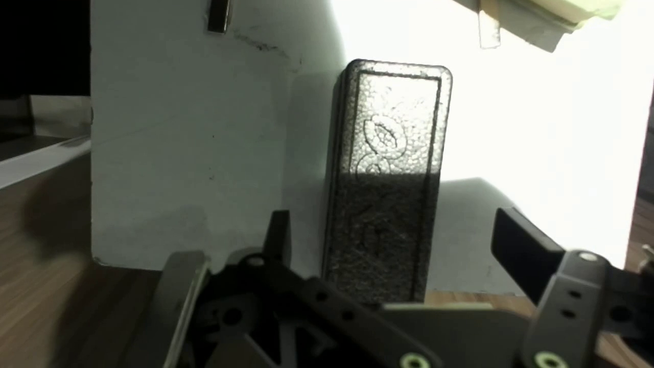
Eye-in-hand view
**Estimate the extra distance from the camera to the spot at (118,242) compared with the duster near (391,154). (Unit: centimeters) Just the number.**
3.6

**distance camera the white tabletop near (188,133)
(Unit: centimeters) Just the number.**
21.3

**If I'm looking through this camera, how far away is the spot at (575,78)? (Unit: centimeters) Just the number.**
17.8

**In three-dimensional space, how far apart are the spot at (123,29) and the white tabletop near (188,133)? (Unit: centimeters) Just the number.**
6.5

**Depth of the spot at (208,120) from the viewer? (Unit: centimeters) Just the number.**
21.1

**What is the true 3D distance from the duster near (391,154) to the spot at (575,78)? (Unit: centimeters) Just the number.**
9.4

**What depth would a depth sensor at the camera report for the spot at (104,191)? (Unit: centimeters) Just the number.**
21.9

**Distance of the spot at (583,128) from the lens? (Unit: centimeters) Just the number.**
17.6

